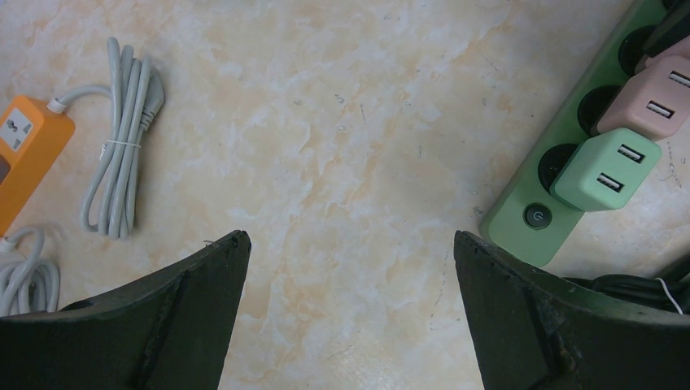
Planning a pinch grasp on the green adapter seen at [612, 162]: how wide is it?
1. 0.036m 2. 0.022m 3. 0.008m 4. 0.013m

1

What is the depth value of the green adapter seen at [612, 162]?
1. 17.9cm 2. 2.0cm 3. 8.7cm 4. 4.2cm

1

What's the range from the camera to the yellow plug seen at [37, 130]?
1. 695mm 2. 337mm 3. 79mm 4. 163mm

2

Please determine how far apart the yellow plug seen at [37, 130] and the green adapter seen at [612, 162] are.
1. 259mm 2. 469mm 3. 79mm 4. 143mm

2

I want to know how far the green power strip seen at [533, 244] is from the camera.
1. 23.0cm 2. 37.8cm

1

